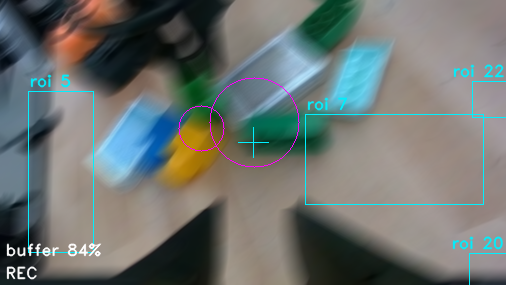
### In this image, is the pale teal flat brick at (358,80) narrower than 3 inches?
yes

